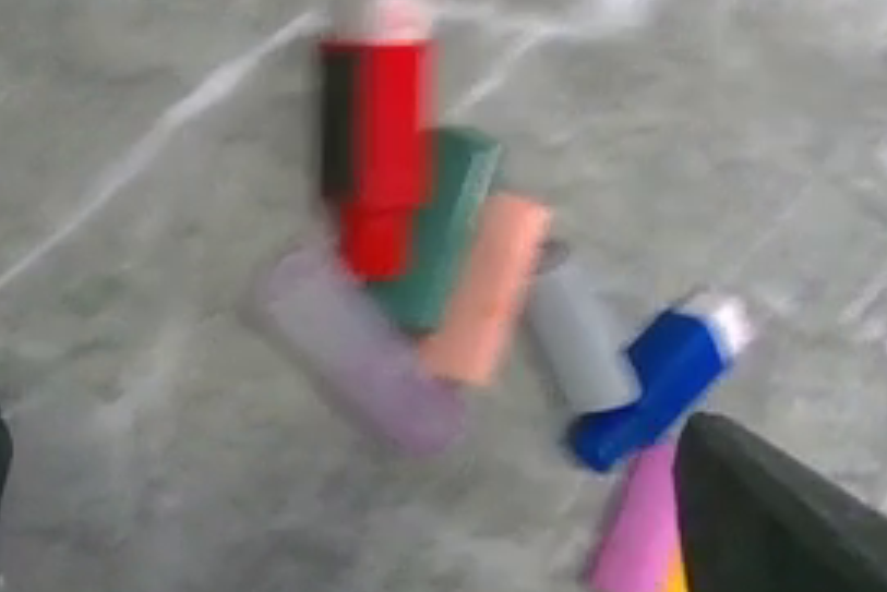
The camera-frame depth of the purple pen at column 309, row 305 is 18.9 centimeters.
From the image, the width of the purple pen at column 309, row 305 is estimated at 1.5 centimeters.
